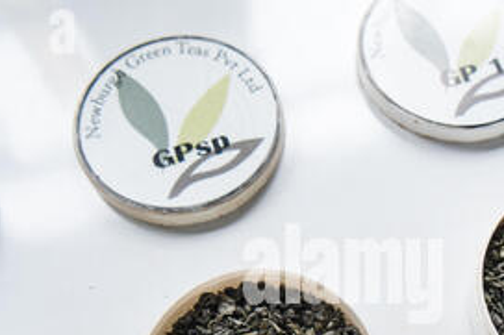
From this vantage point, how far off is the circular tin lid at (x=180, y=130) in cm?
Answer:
Roughly 42.6cm
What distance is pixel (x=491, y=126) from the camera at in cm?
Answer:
Roughly 43.2cm
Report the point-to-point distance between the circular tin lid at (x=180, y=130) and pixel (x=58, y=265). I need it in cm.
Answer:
Roughly 6.9cm
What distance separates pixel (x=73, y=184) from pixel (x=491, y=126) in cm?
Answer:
Roughly 16.4cm
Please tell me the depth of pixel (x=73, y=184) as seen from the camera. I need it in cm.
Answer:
Roughly 43.1cm
